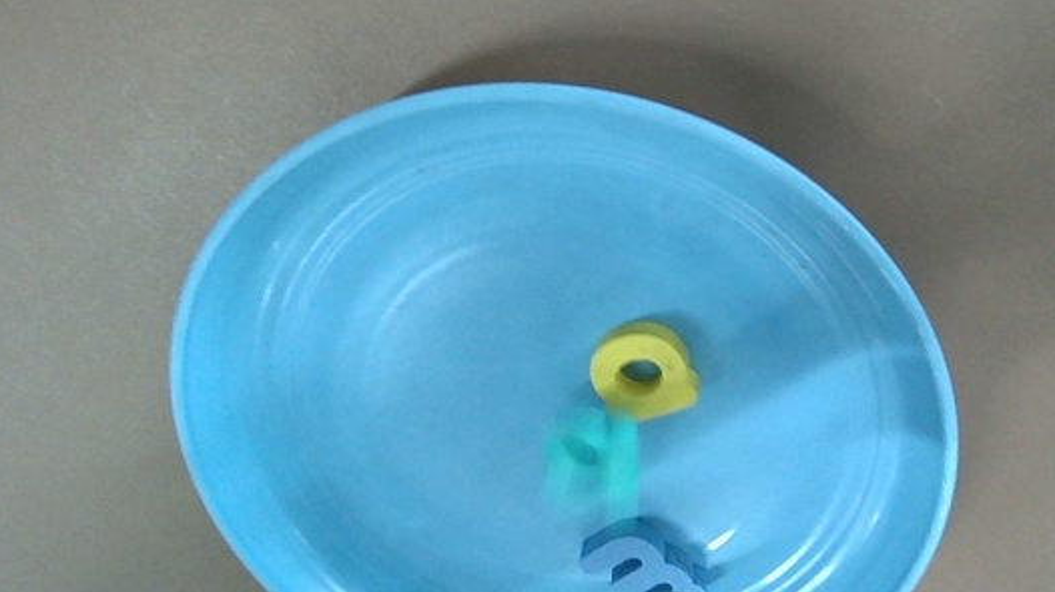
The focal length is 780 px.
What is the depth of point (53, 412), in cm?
23.3
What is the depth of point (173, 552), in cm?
25.9
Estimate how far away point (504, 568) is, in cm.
24.0
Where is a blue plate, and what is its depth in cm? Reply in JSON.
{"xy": [360, 378], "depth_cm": 20.9}
